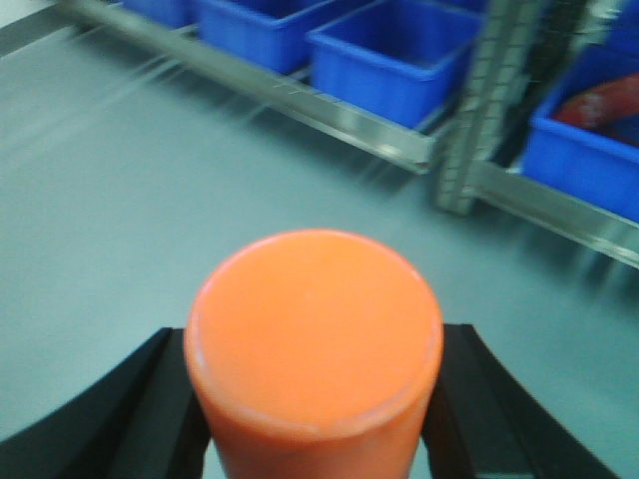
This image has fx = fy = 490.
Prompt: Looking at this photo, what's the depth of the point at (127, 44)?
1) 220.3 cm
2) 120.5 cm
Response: 1

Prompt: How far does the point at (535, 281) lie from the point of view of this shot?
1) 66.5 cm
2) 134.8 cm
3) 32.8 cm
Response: 2

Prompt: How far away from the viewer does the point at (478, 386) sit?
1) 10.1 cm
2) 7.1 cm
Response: 1

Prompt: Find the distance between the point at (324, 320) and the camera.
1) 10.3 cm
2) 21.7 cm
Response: 1

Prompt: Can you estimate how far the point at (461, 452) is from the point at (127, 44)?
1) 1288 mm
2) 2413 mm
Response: 2

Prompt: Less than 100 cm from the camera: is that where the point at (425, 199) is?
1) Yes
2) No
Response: 2

